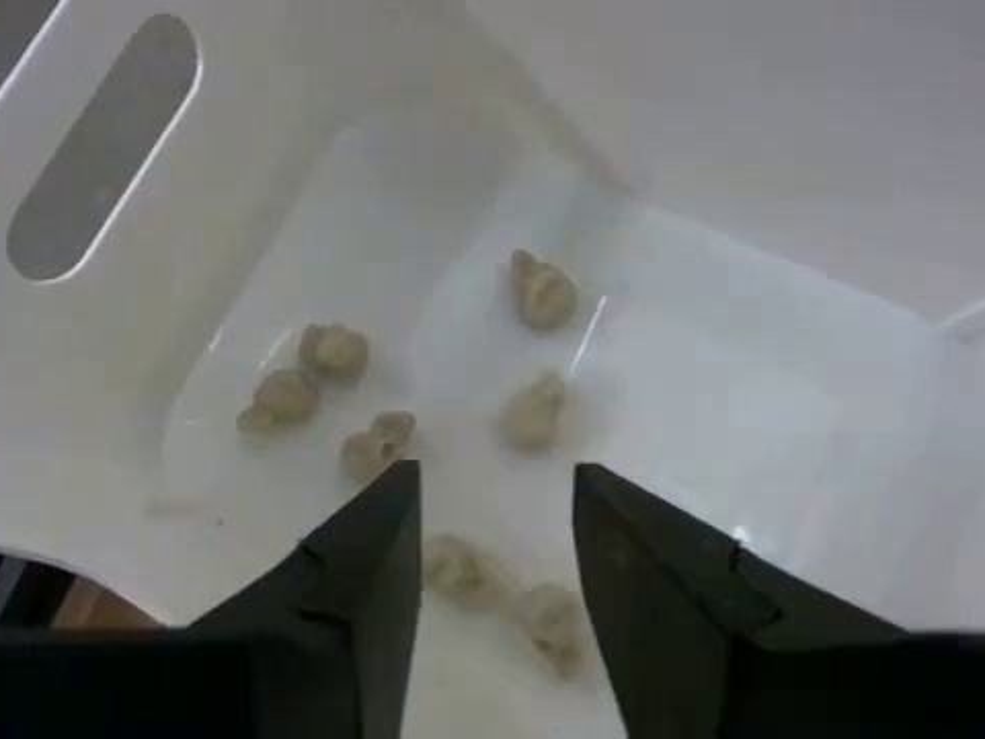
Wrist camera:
Verify: TCP axis passes within 4 centimetres of the white bin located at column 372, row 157. Answer yes or no.
Answer: No.
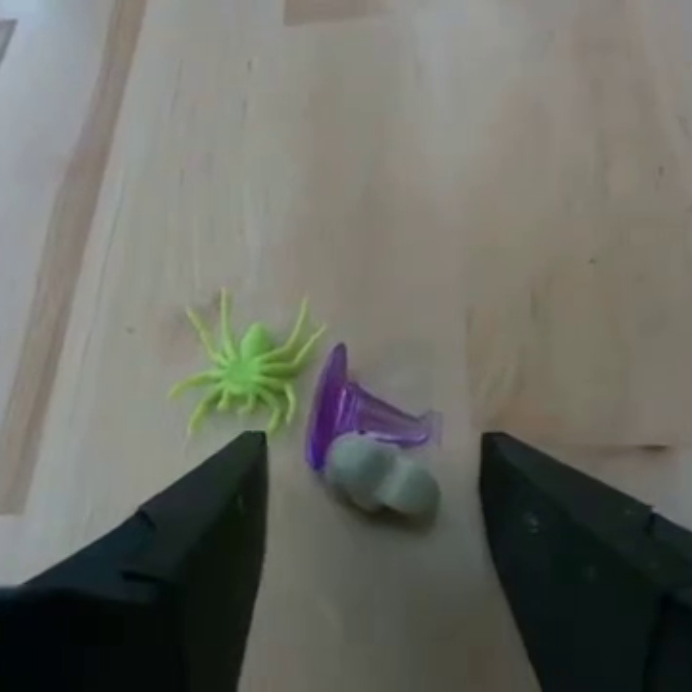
Verify: TCP axis passes within 1.3 centimetres of the green spider. Answer yes or no.
Answer: No.
